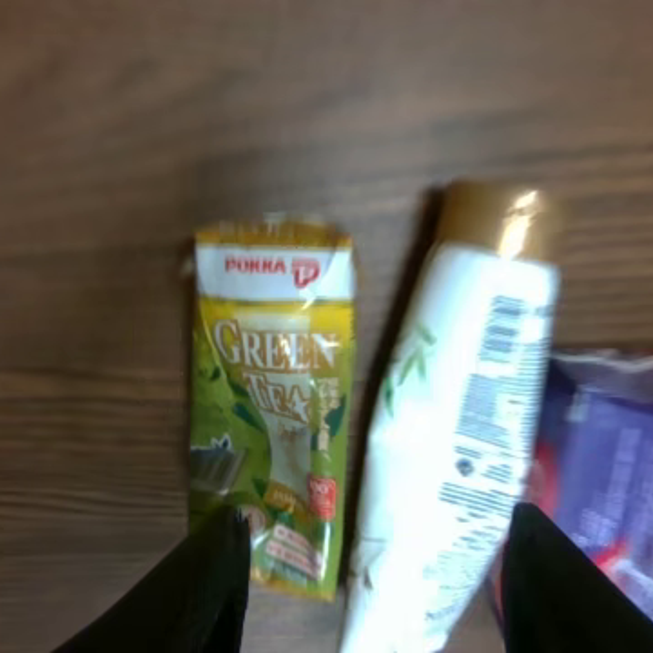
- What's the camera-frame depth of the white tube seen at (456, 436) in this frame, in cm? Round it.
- 23 centimeters
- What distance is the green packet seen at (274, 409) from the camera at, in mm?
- 204 millimeters
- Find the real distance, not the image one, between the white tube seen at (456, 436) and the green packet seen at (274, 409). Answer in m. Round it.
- 0.07 meters
